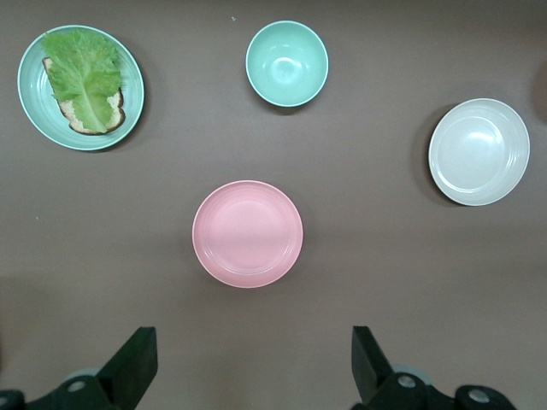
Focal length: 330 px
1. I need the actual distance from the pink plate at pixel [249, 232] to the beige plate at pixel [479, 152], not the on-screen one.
~0.459 meters
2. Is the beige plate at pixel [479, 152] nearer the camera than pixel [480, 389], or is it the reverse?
Pixel [480, 389]
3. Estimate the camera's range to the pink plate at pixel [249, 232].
~0.619 meters
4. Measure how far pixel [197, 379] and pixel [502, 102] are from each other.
~0.796 meters
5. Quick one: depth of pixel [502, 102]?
~0.618 meters
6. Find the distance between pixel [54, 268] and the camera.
~0.605 meters
